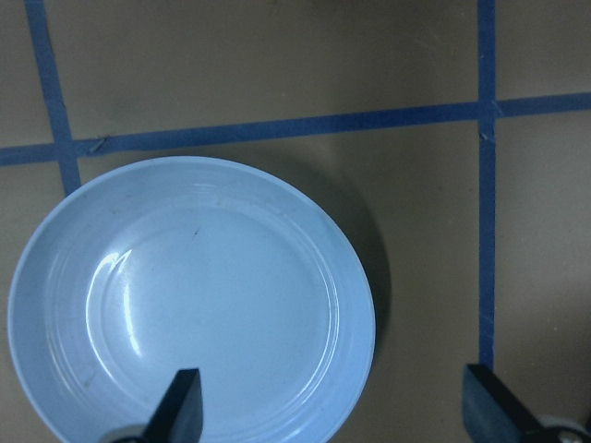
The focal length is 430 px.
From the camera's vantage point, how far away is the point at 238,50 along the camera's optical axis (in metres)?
0.231

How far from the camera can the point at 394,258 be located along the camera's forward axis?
259 millimetres

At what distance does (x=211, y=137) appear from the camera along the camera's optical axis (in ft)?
0.787

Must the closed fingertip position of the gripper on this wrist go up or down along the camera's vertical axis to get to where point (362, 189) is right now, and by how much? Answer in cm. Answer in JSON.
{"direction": "up", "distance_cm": 7.6}

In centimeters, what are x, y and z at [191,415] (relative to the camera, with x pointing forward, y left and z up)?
(13.1, 3.2, -5.9)

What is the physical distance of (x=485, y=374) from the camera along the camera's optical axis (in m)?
0.135

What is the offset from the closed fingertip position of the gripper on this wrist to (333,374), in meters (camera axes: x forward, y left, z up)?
(0.100, -0.010, -0.035)

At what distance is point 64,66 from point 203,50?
75 mm

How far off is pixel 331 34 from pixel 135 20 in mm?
104

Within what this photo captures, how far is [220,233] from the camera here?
24.6cm

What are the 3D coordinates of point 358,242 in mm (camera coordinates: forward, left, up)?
(256, -37, -12)

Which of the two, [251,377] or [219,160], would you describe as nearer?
[219,160]

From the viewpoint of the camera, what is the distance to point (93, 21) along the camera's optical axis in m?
0.225

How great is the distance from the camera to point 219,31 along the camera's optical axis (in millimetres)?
228

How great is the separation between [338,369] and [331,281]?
5.5 cm

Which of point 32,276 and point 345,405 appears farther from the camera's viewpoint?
point 345,405

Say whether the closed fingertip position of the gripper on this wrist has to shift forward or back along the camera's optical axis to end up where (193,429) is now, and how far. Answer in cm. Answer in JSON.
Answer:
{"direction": "back", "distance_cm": 2.7}

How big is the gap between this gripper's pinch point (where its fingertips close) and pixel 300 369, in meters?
0.110

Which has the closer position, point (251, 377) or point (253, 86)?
point (253, 86)

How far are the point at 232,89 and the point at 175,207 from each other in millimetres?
72

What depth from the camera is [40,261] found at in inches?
9.17

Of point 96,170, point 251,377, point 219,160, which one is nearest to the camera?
point 219,160

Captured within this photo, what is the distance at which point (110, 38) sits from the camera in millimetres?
227

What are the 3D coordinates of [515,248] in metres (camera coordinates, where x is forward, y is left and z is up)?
(0.261, -0.133, -0.017)

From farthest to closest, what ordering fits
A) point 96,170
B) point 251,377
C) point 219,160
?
point 251,377 > point 96,170 > point 219,160

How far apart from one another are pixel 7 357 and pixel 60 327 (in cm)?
4.5
